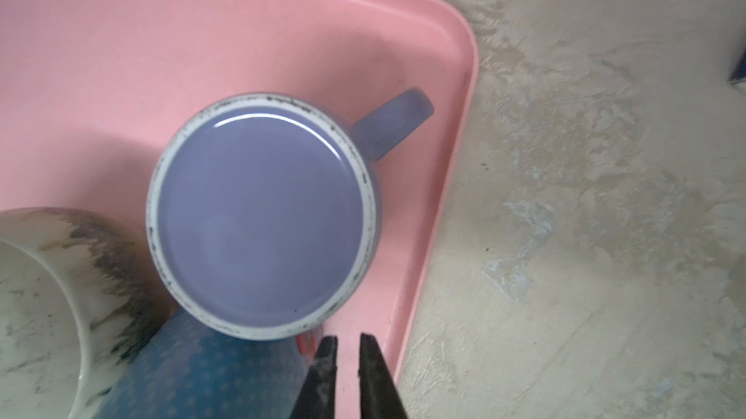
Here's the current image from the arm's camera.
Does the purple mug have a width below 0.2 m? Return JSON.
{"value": true}

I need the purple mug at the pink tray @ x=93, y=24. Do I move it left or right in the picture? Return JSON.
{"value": "left"}

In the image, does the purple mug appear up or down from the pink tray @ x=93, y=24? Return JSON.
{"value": "down"}

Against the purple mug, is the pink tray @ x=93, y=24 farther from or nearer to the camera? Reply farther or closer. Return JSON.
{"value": "farther"}

